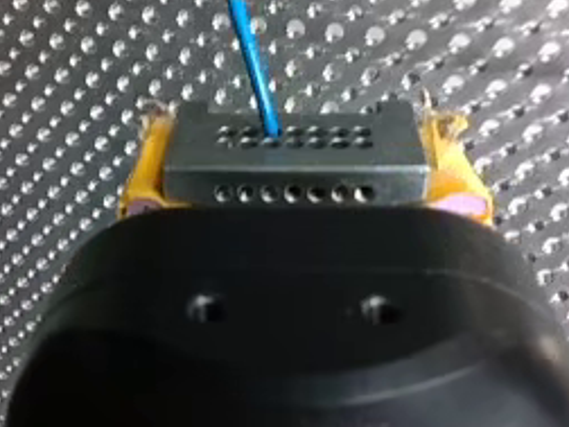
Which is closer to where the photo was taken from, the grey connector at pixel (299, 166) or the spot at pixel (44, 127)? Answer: The grey connector at pixel (299, 166) is in front.
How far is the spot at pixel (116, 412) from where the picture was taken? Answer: That's 6.5 centimeters.
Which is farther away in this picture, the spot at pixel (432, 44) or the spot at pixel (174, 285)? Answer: The farther one is the spot at pixel (432, 44).
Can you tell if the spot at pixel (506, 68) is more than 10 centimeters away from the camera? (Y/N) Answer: Y
